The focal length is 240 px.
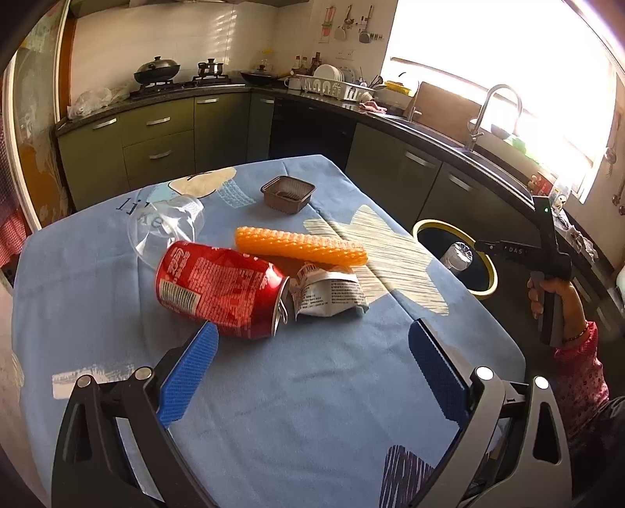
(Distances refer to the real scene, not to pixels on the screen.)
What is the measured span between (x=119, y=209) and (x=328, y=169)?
390 millimetres

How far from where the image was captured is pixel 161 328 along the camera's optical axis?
189 mm

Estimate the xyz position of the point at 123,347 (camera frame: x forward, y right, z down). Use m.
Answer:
(0.163, -0.175, 0.084)

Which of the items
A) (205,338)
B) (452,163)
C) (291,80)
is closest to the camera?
(205,338)

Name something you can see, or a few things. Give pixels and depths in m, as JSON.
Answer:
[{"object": "blue-clothed table", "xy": [320, 375], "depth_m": 0.191}]

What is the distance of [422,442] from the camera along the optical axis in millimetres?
148

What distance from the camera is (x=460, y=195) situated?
27.28 inches

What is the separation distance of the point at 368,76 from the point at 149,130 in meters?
1.379

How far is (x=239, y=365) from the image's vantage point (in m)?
0.184

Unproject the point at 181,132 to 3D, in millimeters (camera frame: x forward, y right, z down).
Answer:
(1154, -770, -753)

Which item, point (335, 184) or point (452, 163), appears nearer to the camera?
point (335, 184)

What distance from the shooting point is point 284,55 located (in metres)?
1.435

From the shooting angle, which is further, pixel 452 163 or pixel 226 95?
pixel 226 95

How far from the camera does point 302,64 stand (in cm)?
134.8

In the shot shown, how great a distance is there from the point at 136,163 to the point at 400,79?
1.671 metres

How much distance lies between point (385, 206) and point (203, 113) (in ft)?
3.901

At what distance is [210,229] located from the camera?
29.8cm

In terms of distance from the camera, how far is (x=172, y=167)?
1255mm
